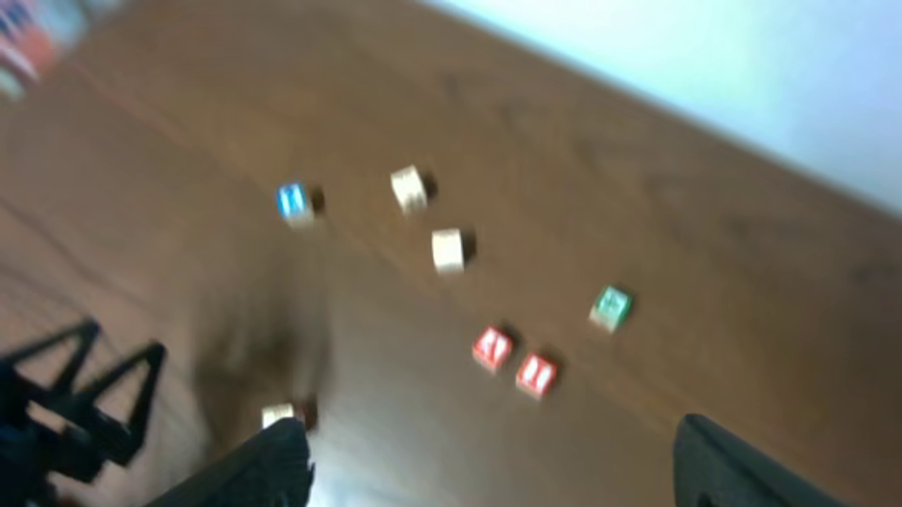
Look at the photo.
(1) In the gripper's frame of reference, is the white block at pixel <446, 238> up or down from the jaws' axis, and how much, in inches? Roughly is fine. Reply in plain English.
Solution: In the gripper's frame, the vertical correction needed to align with the white block at pixel <446, 238> is 5 inches down.
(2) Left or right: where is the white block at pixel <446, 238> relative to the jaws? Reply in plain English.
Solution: Hmm, left.
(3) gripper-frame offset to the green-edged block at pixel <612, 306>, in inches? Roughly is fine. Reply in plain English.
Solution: The gripper should go 5 inches to the right, 7 inches down and 15 inches forward.
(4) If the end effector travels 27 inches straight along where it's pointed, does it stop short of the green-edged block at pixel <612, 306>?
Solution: No
